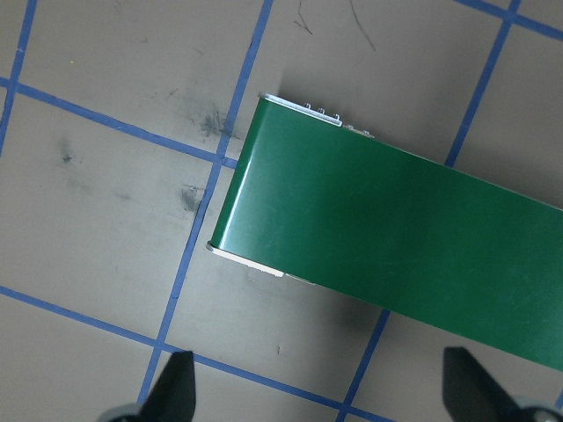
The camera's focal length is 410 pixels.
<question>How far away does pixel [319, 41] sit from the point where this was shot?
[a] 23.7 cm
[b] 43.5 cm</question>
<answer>b</answer>
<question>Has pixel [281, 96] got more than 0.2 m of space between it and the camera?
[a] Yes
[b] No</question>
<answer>a</answer>
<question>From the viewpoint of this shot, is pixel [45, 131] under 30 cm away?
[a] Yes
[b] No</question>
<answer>b</answer>
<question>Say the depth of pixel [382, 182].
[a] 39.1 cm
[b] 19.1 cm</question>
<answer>a</answer>
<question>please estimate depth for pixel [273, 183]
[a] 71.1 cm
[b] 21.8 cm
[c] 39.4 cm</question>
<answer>c</answer>
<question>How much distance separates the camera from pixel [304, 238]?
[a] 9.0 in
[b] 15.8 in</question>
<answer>b</answer>
